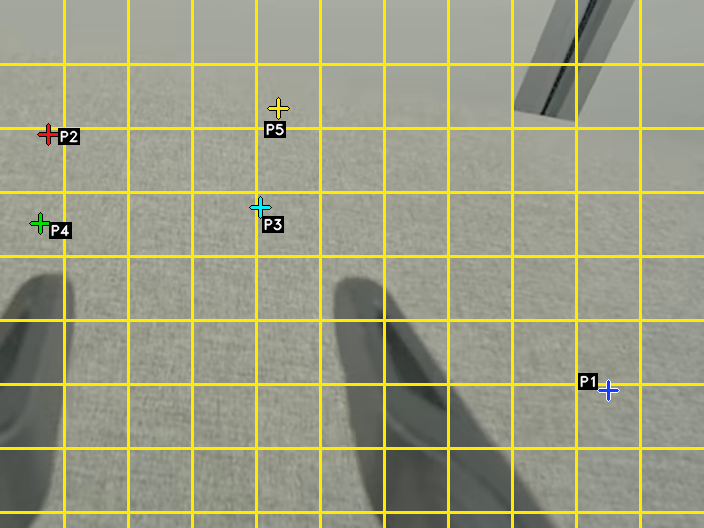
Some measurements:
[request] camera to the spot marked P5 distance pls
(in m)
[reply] 0.379 m
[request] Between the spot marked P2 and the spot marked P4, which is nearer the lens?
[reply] the spot marked P4
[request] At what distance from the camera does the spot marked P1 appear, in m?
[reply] 0.256 m
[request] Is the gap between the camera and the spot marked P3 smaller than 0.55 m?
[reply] yes
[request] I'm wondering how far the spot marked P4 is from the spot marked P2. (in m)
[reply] 0.067 m
